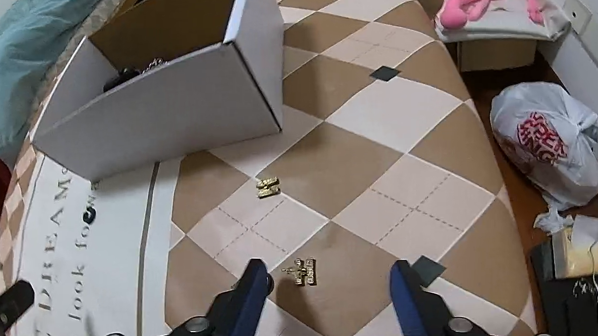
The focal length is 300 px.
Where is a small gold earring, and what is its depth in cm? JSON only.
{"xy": [305, 272], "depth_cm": 13.6}
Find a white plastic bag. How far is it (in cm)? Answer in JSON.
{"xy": [550, 142], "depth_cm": 40.5}
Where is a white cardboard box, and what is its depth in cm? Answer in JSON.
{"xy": [160, 103], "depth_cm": 13.4}
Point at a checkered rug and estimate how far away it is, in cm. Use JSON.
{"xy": [379, 161], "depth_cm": 15.2}
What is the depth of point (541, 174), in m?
0.472
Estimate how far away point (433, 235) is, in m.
0.132
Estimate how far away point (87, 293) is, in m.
0.155
